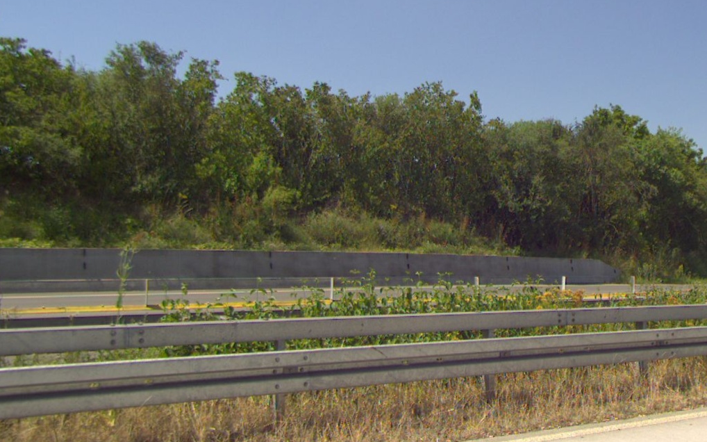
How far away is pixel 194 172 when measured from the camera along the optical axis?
78.3 ft

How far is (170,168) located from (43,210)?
14.7 ft

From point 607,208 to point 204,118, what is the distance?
20.6 meters

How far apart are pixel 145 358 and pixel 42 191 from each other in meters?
17.1

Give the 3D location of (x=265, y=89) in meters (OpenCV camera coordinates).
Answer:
(-3.13, -4.64, 26.24)

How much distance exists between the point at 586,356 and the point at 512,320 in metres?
0.82

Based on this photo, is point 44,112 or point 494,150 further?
point 494,150

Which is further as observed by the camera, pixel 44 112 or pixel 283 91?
pixel 283 91

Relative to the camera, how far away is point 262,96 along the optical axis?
25577 mm

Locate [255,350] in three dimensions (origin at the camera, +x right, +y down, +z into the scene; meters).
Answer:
(-0.85, 1.12, 6.27)

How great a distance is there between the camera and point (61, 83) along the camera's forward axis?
24.0 meters

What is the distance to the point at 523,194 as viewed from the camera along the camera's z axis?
92.6 feet

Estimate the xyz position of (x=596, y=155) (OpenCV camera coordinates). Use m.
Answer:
(11.91, -3.14, 32.39)

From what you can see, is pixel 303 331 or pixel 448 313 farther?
pixel 448 313

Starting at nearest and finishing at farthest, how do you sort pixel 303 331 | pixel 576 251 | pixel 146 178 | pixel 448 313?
pixel 303 331, pixel 448 313, pixel 146 178, pixel 576 251

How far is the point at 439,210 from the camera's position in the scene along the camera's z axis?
2872 centimetres

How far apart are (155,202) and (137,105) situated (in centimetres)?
325

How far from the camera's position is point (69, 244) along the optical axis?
63.4 ft

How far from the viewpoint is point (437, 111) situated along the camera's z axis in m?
30.0

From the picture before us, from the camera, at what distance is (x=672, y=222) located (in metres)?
45.1

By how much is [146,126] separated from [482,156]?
13363 millimetres

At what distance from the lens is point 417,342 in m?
5.71

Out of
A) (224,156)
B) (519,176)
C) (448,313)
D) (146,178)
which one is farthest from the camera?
(519,176)
